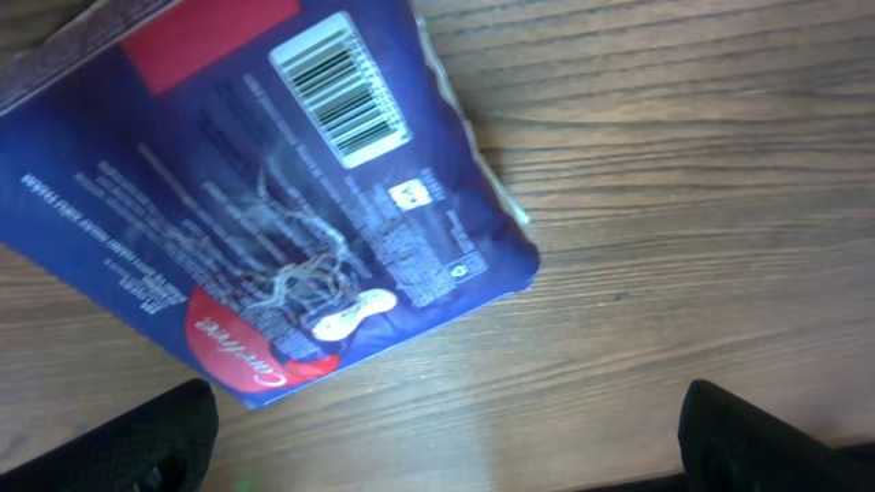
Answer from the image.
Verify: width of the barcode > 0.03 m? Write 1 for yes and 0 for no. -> 0
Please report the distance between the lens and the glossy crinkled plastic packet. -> 0.110 m
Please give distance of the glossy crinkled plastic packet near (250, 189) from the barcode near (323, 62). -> 0.037 m
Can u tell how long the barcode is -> 0.031 m
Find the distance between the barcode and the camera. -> 0.096 m
